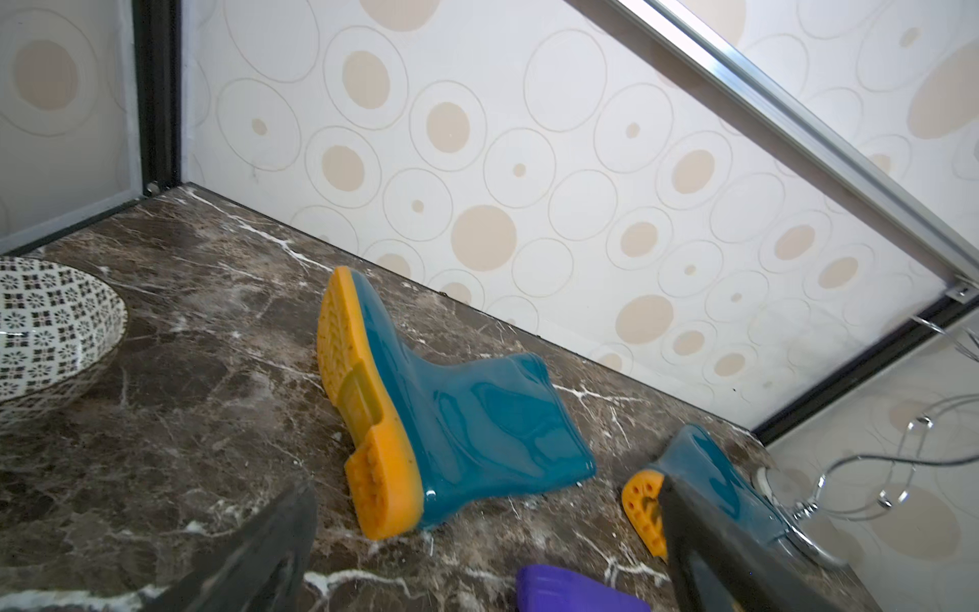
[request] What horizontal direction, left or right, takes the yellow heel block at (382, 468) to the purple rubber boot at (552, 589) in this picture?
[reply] Right.
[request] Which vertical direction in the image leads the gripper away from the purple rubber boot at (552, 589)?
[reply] Up.
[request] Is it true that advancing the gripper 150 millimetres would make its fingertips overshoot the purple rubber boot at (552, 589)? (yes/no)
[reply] Yes.
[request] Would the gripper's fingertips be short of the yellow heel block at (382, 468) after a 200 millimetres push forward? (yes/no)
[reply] No.
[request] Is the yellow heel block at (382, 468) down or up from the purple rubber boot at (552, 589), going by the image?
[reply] Up.
